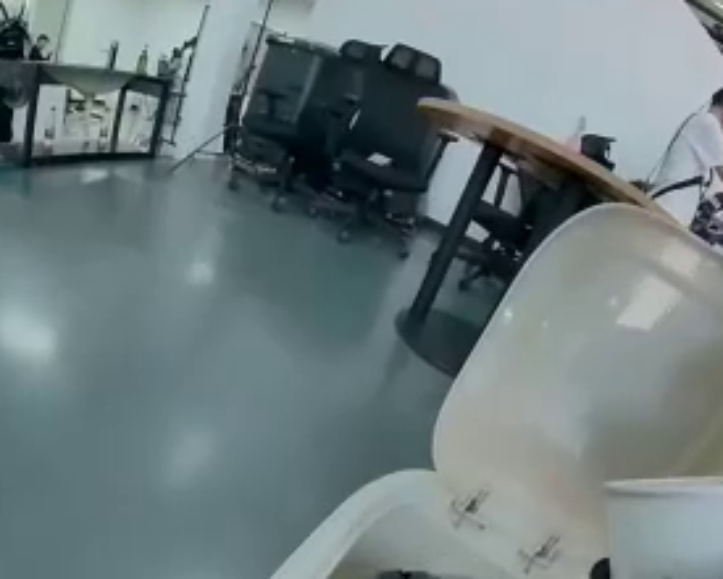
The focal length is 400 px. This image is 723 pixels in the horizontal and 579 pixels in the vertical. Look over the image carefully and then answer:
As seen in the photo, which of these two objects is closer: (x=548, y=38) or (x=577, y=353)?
(x=577, y=353)

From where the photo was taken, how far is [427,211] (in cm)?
314.7

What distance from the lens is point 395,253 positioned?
2294 millimetres

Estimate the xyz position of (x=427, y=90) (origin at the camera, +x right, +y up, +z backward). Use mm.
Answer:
(374, 1216, -2371)

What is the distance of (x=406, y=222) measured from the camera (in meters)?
2.736

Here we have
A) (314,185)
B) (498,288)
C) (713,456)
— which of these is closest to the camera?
(713,456)

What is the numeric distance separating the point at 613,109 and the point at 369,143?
71.59 inches

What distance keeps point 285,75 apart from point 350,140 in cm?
70.3

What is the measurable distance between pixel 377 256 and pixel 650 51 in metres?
2.602

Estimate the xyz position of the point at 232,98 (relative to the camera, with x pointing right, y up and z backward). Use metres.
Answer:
(-0.971, 1.465, -2.970)

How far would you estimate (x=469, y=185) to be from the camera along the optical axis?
1.399m

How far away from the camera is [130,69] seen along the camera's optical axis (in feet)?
7.237

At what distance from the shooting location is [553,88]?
8.856 ft

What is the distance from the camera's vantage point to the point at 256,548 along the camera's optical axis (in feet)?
1.790

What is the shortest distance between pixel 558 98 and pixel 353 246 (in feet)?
6.445

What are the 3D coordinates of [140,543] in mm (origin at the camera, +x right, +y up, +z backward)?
(-354, -369, -492)

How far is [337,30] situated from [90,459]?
3.549 metres

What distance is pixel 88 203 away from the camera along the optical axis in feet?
5.381

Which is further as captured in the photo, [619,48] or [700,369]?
[619,48]

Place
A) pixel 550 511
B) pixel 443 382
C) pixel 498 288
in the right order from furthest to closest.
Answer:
pixel 498 288 > pixel 443 382 > pixel 550 511

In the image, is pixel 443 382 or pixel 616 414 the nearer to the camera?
pixel 616 414

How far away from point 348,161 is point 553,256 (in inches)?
77.78

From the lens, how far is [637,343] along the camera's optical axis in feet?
0.654
